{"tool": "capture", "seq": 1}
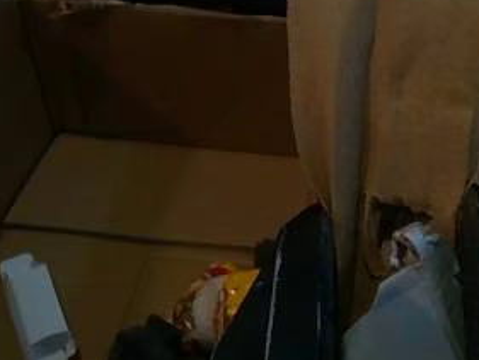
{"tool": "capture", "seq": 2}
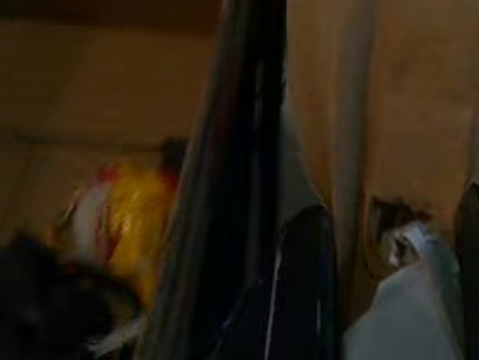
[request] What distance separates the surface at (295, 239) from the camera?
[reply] 0.099 metres
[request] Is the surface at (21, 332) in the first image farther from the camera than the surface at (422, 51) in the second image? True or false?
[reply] True
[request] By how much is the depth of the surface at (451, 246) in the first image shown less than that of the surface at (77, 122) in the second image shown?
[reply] 0.453 metres
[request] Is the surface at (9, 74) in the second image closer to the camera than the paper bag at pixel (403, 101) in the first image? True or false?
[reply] False
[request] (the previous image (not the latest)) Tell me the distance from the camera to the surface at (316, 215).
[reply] 0.104 metres
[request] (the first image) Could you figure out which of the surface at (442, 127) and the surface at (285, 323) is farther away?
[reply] The surface at (442, 127)
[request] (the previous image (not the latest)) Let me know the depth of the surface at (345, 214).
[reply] 0.102 metres
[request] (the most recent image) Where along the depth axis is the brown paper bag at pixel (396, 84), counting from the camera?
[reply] 0.104 metres
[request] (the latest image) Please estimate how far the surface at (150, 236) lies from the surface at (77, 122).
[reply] 0.158 metres
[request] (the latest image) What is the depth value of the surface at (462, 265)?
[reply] 0.096 metres
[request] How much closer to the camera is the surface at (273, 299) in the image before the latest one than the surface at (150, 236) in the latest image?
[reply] 0.347 metres
